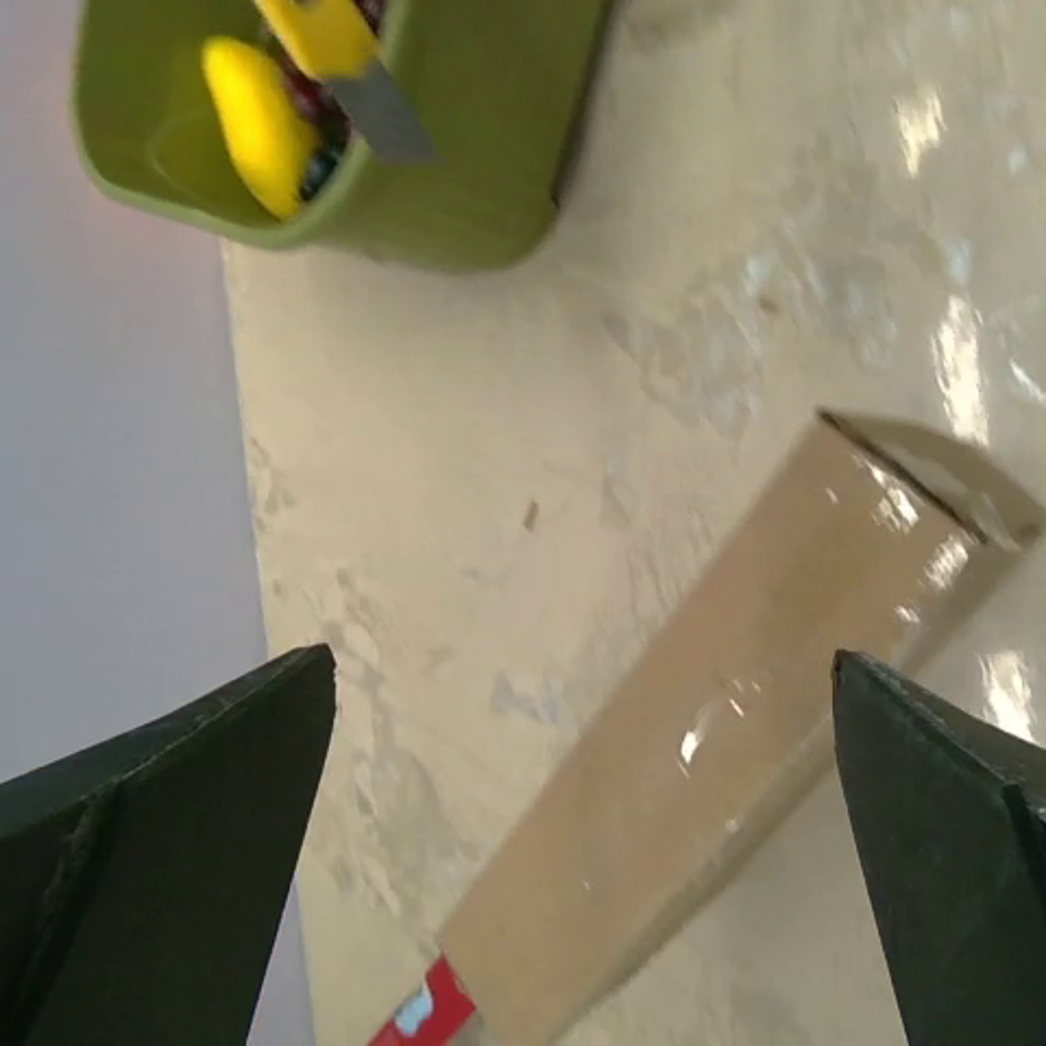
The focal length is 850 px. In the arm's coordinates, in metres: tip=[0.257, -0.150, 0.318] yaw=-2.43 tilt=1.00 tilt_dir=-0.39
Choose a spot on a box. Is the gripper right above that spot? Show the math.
Box: pixel (877, 539)
Where the gripper would land: (827, 617)
Offset right in the picture: about 0.014 m
Offset up in the picture: about 0.022 m
Picture right, in the arm's axes = (cos(yaw), sin(yaw)) = (cos(-2.43), sin(-2.43)) = (-0.757, -0.653)
Picture up, in the arm's axes = (-sin(yaw), cos(yaw)) = (0.653, -0.757)
Move = offset right * picture right + offset up * picture up = 0.014 * (-0.757, -0.653) + 0.022 * (0.653, -0.757) = (0.004, -0.026) m
New position = tip + move = (0.257, -0.150) + (0.004, -0.026) = (0.261, -0.176) m
Distance to move = sqrt(0.004^2 + (-0.026)^2) = 0.026 m
Lined up (within 0.02 m)? 0.026 >= 0.02, so no
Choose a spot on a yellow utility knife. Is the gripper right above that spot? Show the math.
Yellow utility knife: pixel (338, 55)
Where the gripper would land: (827, 617)
Offset right in the picture: about -0.095 m
Offset up in the picture: about 0.148 m
Picture right, in the arm's axes = (cos(yaw), sin(yaw)) = (cos(-2.43), sin(-2.43)) = (-0.757, -0.653)
Picture up, in the arm's axes = (-sin(yaw), cos(yaw)) = (0.653, -0.757)
Move = offset right * picture right + offset up * picture up = -0.095 * (-0.757, -0.653) + 0.148 * (0.653, -0.757) = (0.169, -0.050) m
New position = tip + move = (0.257, -0.150) + (0.169, -0.050) = (0.426, -0.200) m
Distance to move = sqrt(0.169^2 + (-0.050)^2) = 0.176 m
Lined up (within 0.02 m)? 0.176 >= 0.02, so no
